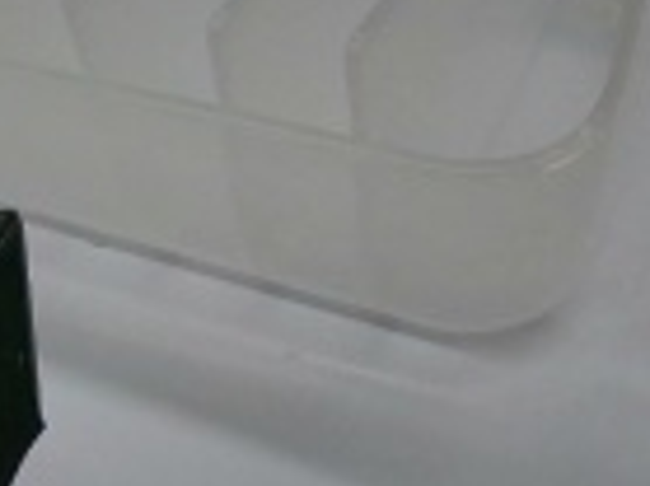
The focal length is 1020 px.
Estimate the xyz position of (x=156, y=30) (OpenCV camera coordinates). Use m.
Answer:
(-0.032, -0.040, 0.192)

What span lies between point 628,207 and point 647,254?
13 mm

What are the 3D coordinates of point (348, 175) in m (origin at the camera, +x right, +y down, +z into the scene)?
(0.004, -0.011, 0.158)

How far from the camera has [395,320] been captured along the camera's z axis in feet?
0.641

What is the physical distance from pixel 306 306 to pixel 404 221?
4.5cm

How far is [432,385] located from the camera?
7.26 inches

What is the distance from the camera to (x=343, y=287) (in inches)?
7.31

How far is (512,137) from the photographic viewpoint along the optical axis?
22.4cm

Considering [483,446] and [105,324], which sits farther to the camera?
[105,324]

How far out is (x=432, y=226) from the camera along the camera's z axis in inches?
6.28

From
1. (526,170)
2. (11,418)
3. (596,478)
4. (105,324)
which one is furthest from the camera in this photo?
(105,324)

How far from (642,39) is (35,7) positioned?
116 mm

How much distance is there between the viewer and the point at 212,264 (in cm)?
21.1

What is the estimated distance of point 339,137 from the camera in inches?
6.00

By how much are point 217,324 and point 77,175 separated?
4.0cm

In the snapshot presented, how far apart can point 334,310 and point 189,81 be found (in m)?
0.054

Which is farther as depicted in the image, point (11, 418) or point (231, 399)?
point (231, 399)

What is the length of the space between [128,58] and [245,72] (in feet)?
0.101

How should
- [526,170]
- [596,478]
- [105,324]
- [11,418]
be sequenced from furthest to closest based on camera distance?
[105,324] → [596,478] → [526,170] → [11,418]

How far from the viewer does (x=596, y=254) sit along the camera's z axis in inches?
7.91

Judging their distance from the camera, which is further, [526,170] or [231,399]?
[231,399]

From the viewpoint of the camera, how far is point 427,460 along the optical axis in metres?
0.174

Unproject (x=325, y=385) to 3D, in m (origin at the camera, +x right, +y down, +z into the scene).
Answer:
(0.000, 0.026, 0.187)
